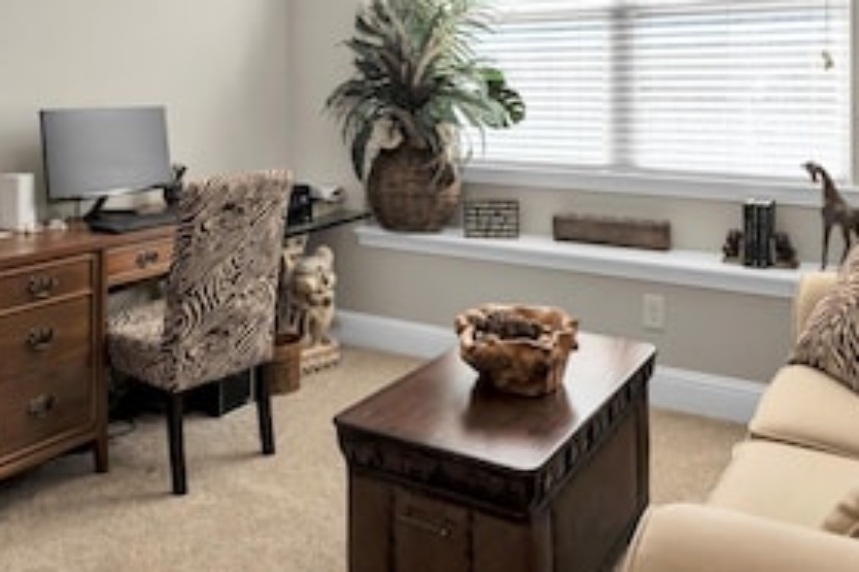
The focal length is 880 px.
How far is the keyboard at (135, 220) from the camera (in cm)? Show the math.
Edge pixels: (83, 220), (176, 222)
Physical size ≈ 33.4 cm
Size in the image = √((176 - 83)² + (222 - 220)²) = 93 px
Depth = focal length × physical size / size in the image = 880 × 33.4 / 93 = 316.0 cm
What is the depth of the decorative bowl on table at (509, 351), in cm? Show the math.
Edge pixels: (457, 348), (578, 348)
Physical size ≈ 28.6 cm
Size in the image = 578 - 457 = 121 px
Depth = focal length × physical size / size in the image = 880 × 28.6 / 121 = 208.0 cm
